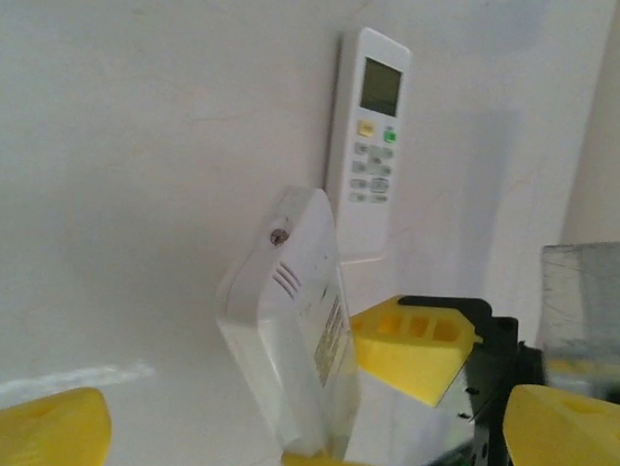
I'm trying to figure out if the remote control @ <369, 156> or the spot at <123, 52> is closer to the camera. Which? The spot at <123, 52> is closer to the camera.
Which one is closer to the lens, the spot at <48, 94> or the spot at <383, 50>, in this image? The spot at <48, 94> is the nearer one.
Give an estimate of the distance between the table @ <109, 145> and the remote control @ <369, 156>. Estimated: 14.5 cm.
How far does the spot at <48, 94> sit from the spot at <19, 177>? Somewhere around 3.0 cm.
distance camera the table @ <109, 145> Its depth is about 16.4 cm.
The spot at <63, 336> — depth? 16.2 cm, roughly.
Depth to the spot at <19, 177>, please. Approximately 14.4 cm.
